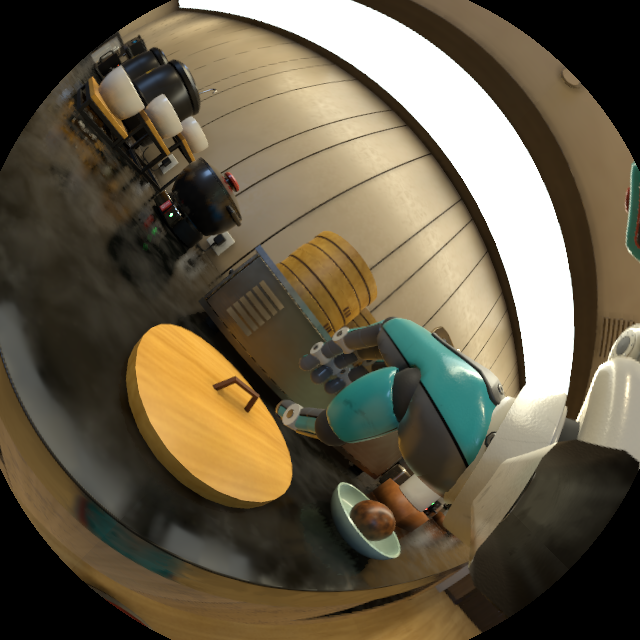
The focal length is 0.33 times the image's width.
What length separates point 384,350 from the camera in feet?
0.235

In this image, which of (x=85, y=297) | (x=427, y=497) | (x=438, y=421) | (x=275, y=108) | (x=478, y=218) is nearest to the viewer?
(x=438, y=421)

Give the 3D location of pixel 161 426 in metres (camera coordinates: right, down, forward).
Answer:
(-0.076, 0.051, 0.073)

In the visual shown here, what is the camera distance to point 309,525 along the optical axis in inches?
4.41

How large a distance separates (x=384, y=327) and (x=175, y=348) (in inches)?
5.48

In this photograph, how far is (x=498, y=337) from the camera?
1139 millimetres

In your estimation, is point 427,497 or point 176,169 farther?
point 176,169

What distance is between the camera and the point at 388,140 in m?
0.817

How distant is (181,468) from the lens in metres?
0.067

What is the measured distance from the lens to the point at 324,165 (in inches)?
30.08

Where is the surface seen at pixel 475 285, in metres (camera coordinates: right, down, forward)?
(0.931, -0.206, 1.025)

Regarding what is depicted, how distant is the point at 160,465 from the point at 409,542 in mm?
401

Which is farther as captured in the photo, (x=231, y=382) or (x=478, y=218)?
(x=478, y=218)

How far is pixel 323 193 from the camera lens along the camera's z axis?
2.552ft

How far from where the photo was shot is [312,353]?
116 mm

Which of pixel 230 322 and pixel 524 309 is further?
pixel 524 309

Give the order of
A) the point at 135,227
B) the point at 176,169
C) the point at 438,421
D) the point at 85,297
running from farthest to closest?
the point at 176,169, the point at 135,227, the point at 85,297, the point at 438,421

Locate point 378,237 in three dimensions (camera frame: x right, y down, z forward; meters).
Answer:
(0.254, -0.358, 0.851)

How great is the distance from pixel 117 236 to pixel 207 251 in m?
0.623

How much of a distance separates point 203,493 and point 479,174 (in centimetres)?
144.0

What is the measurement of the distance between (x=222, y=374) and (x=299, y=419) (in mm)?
117

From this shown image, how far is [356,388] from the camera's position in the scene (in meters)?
0.060

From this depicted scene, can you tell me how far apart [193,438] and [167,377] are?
1.56 inches
